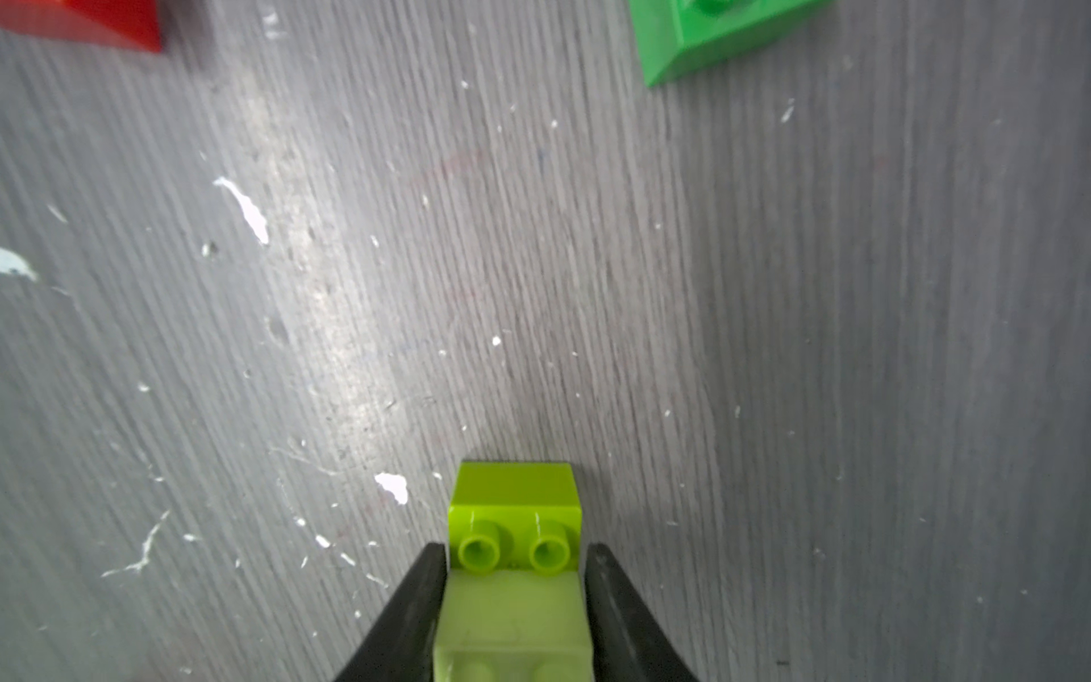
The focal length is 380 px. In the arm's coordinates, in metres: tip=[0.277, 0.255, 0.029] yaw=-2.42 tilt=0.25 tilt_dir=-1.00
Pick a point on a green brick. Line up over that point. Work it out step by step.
Green brick: pixel (513, 515)
Spot straight below the gripper: (533, 561)
Gap right in the picture: about -0.005 m
Gap up in the picture: about 0.017 m
Picture right, in the arm's axes = (cos(yaw), sin(yaw)) = (cos(-2.42), sin(-2.42)) = (-0.751, -0.661)
Picture up, in the arm's axes = (-sin(yaw), cos(yaw)) = (0.661, -0.751)
Move = gap right * picture right + gap up * picture up = -0.005 * (-0.751, -0.661) + 0.017 * (0.661, -0.751) = (0.015, -0.009) m
New position = tip + move = (0.277, 0.255) + (0.015, -0.009) = (0.292, 0.246) m
Length of the move = sqrt(0.015^2 + (-0.009)^2) = 0.017 m
Already lined up (within 0.02 m)? 0.017 < 0.02, so yes
